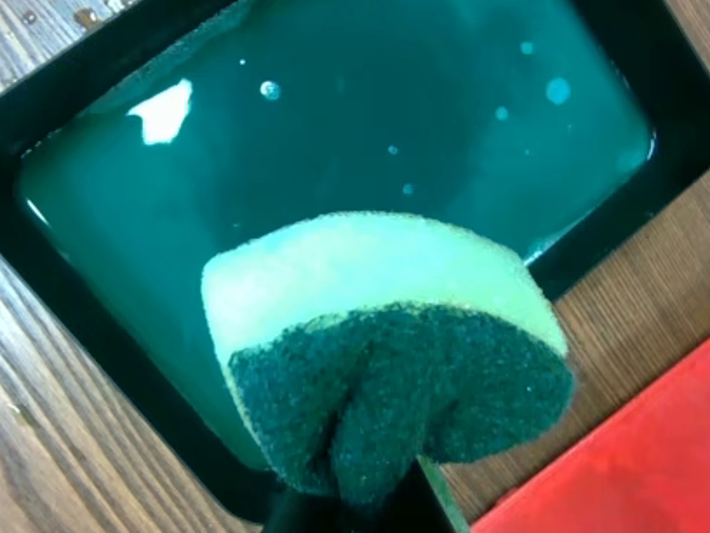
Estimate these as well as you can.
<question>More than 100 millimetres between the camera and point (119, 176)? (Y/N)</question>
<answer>Y</answer>
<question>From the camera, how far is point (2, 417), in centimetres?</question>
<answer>Roughly 23.4 centimetres</answer>
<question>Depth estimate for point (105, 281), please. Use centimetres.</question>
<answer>Roughly 23.7 centimetres</answer>
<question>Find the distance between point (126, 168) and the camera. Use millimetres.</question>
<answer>Roughly 237 millimetres</answer>
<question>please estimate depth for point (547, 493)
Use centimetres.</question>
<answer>Roughly 27.7 centimetres</answer>
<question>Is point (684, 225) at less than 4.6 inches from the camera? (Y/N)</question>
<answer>N</answer>
